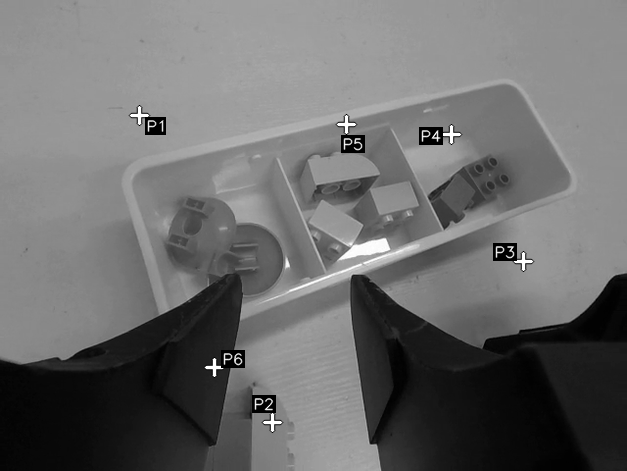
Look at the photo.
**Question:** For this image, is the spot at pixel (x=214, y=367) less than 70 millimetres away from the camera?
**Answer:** no

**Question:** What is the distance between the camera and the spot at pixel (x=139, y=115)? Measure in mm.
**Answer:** approximately 276 millimetres

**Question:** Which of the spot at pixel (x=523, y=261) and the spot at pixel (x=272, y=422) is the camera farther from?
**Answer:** the spot at pixel (x=523, y=261)

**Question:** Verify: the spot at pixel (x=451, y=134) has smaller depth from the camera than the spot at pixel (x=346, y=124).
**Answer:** no

